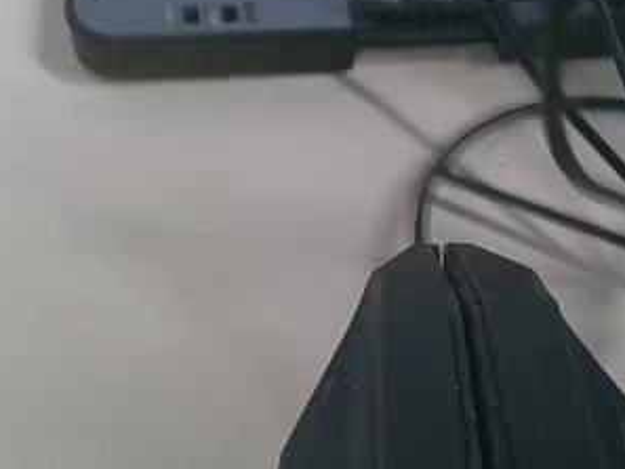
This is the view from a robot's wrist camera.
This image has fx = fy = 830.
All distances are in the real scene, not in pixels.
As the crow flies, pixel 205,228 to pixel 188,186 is 1.4 cm.
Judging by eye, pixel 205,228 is 20.3 cm from the camera.
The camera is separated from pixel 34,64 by 22.9 cm.
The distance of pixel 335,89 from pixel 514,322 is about 16.6 cm.
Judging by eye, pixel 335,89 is 23.3 cm from the camera.
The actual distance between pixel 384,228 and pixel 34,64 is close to 10.6 cm.
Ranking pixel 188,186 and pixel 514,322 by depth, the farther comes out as pixel 188,186.
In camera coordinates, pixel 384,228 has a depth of 20.7 cm.
